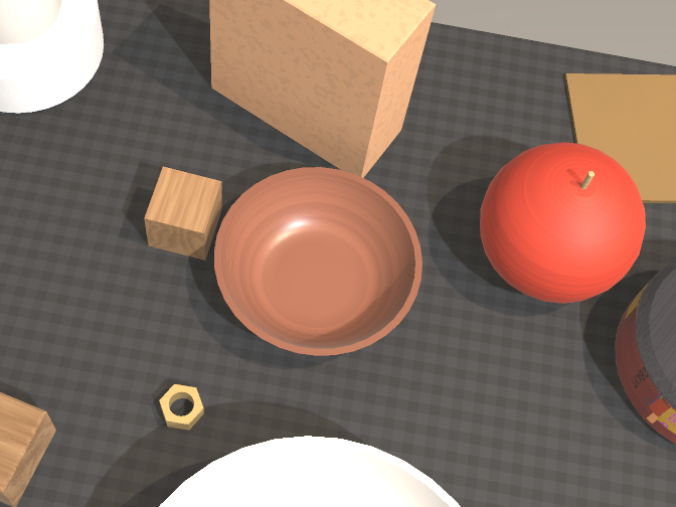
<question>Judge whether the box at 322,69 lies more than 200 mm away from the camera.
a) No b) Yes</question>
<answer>b) Yes</answer>
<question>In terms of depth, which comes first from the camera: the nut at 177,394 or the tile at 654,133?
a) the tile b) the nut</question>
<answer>b) the nut</answer>
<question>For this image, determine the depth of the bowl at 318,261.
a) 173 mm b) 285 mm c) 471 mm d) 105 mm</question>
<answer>c) 471 mm</answer>
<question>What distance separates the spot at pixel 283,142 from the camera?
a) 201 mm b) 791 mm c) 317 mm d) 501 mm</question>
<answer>d) 501 mm</answer>
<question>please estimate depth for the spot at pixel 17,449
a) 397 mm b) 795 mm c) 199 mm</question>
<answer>a) 397 mm</answer>
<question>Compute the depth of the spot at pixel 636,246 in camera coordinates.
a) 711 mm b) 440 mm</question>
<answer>b) 440 mm</answer>
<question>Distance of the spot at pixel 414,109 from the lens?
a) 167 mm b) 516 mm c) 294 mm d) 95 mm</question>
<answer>b) 516 mm</answer>
